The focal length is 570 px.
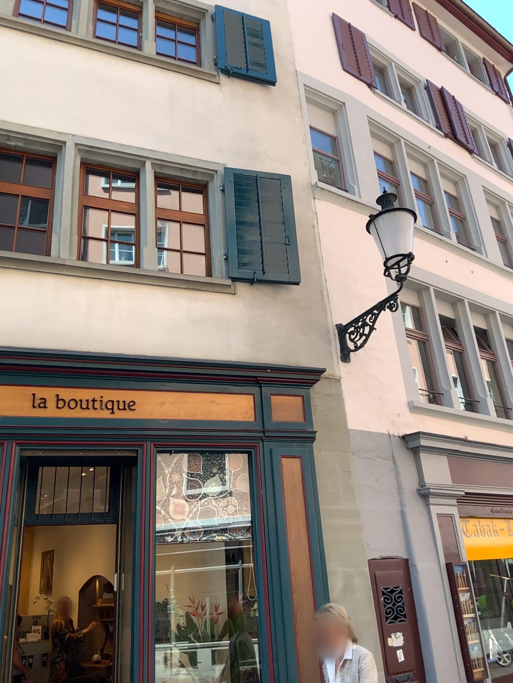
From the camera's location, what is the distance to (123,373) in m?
4.75

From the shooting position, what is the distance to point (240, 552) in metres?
4.78

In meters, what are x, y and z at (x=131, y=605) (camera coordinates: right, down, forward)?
(-0.94, 1.97, 4.22)

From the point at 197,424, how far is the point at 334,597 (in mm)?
1851

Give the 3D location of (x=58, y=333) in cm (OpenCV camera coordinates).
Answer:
(-165, -5, 473)

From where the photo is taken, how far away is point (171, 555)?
462 cm

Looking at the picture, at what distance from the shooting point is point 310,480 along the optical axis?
16.3 feet

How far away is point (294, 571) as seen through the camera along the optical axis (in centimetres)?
464

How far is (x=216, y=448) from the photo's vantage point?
4898mm

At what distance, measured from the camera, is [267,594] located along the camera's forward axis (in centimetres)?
453

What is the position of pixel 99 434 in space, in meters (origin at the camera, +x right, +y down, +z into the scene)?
(-1.26, 0.76, 4.54)

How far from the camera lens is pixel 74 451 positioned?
4.48 meters

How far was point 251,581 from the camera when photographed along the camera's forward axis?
469 centimetres

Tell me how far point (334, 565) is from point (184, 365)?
2.14 metres
